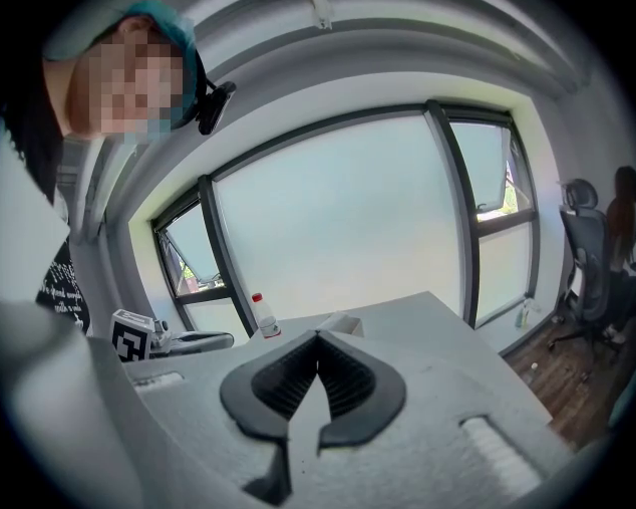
- camera-to-container at 338,323 distance: 0.452 meters
- camera-to-spot at 232,327 distance: 1.177 meters
- camera-to-spot at 335,222 distance: 0.907 meters
